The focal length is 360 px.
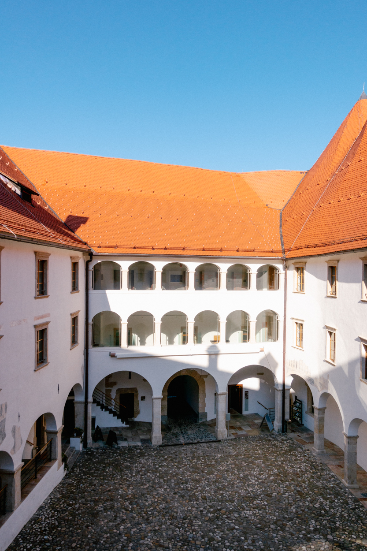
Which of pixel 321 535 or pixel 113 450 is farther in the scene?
pixel 113 450

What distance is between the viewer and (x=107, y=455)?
54.3 feet

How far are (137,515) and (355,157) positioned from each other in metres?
17.9

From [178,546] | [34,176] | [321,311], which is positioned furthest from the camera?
[34,176]

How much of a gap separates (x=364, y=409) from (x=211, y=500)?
6.47 metres

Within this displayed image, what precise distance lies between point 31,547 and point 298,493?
927cm

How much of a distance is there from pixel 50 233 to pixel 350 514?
14415mm

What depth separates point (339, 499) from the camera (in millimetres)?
13164

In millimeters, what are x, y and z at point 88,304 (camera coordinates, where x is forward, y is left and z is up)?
(17625, 4673, -1439)

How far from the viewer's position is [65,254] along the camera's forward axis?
581 inches

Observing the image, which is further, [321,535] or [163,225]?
[163,225]

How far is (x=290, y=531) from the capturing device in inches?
450

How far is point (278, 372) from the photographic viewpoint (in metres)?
19.5

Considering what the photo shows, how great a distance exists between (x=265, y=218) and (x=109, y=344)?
38.1 feet

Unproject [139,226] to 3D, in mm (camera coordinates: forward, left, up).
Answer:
(18844, 2313, 2579)

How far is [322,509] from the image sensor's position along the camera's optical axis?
493 inches

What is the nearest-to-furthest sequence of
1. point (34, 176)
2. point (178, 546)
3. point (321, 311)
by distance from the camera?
point (178, 546) < point (321, 311) < point (34, 176)

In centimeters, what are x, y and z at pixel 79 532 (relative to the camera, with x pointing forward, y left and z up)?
(1127, 328, -806)

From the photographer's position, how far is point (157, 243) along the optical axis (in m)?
18.0

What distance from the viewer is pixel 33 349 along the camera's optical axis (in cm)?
1171

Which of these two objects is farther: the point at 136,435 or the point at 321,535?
the point at 136,435

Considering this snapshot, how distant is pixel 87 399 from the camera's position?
680 inches

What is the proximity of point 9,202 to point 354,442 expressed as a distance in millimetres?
15538
